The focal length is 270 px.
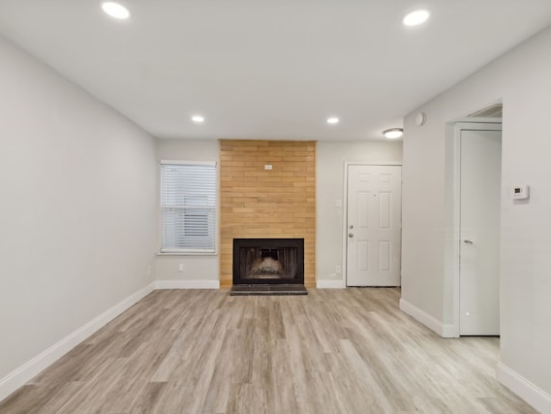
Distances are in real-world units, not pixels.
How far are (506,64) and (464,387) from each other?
2.44 metres

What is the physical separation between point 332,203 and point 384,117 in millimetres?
1641

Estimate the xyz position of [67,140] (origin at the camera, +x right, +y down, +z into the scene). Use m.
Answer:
(-1.92, -0.62, 2.43)

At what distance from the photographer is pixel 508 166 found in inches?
80.5

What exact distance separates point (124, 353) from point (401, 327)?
284cm

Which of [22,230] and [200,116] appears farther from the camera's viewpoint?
[200,116]

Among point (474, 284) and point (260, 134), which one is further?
point (260, 134)

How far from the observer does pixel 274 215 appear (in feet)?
15.0

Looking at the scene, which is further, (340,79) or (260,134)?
(260,134)

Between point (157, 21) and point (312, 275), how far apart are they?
13.1ft

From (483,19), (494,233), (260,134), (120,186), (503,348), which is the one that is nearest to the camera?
(483,19)

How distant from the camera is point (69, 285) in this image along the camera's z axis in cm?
244

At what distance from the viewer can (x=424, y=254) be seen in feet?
10.0

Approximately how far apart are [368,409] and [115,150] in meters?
3.58

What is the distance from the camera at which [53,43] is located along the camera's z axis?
1905 millimetres

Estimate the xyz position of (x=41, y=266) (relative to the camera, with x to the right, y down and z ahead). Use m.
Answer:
(-1.90, 0.48, 2.14)

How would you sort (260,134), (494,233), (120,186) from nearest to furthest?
(494,233) < (120,186) < (260,134)

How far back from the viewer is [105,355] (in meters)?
2.36

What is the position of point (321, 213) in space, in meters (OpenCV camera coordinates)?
(0.79, 0.12, 4.65)

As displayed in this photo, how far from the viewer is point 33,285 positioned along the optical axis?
206 centimetres

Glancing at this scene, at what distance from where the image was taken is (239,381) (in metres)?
2.02

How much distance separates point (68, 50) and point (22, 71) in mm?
367

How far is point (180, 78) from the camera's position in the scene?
2422 mm
